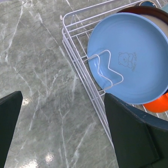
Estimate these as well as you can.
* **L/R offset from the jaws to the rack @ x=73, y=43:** Right: 1.3 cm
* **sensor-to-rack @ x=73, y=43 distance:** 28.9 cm
